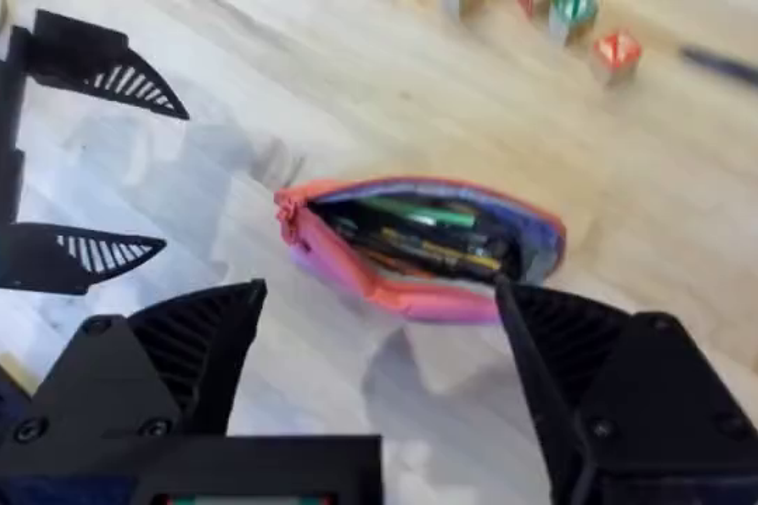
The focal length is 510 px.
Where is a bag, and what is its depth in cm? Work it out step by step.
Location: (320, 205)
Endpoints: (284, 239), (562, 257)
Size in pixels = √((562 - 284)² + (257 - 239)²) = 279 px
Real size ≈ 21.4 cm
Depth = focal length × real size / size in pixels = 510 × 21.4 / 279 = 39.1 cm
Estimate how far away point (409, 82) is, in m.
0.487
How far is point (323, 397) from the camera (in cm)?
43.2
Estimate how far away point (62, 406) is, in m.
0.118
